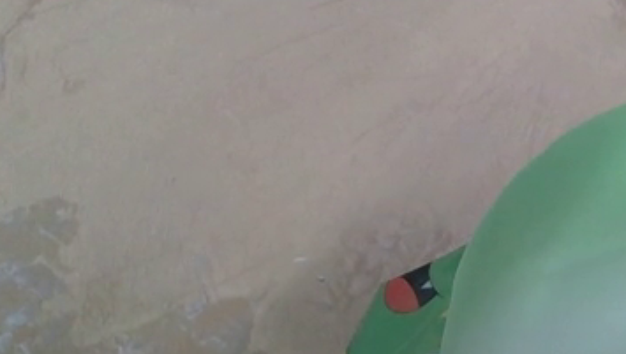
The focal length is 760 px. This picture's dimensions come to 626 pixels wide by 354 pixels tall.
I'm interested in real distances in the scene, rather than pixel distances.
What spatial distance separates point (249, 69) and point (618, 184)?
0.276 m

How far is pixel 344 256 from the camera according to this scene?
357 mm

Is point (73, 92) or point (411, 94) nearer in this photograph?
point (73, 92)

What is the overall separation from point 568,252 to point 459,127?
0.265 metres

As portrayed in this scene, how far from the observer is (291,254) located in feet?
1.159

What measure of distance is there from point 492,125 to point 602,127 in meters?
0.276

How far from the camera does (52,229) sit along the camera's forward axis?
34.2 centimetres

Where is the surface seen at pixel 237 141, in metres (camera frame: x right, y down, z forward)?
(-0.033, -0.016, 0.374)

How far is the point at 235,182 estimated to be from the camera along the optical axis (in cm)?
36.5

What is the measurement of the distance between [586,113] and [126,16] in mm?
244

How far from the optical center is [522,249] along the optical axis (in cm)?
13.7

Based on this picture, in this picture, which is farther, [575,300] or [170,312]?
[170,312]

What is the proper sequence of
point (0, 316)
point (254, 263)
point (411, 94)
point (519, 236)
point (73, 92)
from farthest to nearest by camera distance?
point (411, 94), point (73, 92), point (254, 263), point (0, 316), point (519, 236)

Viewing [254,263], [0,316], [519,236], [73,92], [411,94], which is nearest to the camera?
[519,236]

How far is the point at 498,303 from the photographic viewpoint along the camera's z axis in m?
0.139

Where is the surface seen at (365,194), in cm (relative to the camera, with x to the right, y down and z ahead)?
(2.7, 0.9, 37.3)

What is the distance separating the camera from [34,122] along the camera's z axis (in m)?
0.362

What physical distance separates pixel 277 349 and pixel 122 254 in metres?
0.076

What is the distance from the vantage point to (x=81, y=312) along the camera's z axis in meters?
0.328

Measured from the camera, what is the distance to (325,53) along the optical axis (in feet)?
1.330

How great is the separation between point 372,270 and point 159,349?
0.098 metres

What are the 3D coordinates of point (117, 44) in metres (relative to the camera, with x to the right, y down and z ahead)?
(-0.087, -0.059, 0.387)

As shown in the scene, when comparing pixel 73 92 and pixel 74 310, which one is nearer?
pixel 74 310
